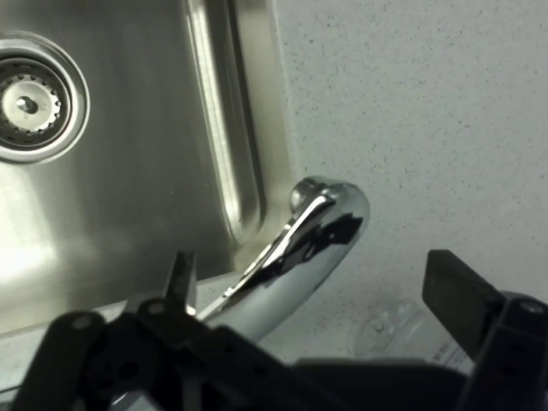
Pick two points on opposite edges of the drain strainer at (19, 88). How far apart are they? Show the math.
Real span ≈ 11.4 cm
Edges: (19, 37), (19, 162)
Span in the image = 162 - 37 = 125 px
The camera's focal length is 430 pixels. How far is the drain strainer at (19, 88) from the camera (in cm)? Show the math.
Distance = focal length * real span / span in the image = 430 * 11.4 / 125 = 39.2 cm
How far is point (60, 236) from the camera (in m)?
0.420
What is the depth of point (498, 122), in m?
0.349
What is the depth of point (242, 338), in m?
0.095
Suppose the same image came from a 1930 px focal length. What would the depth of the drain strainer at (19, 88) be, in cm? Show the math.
Distance = focal length * real span / span in the image = 1930 * 11.4 / 125 = 176.0 cm
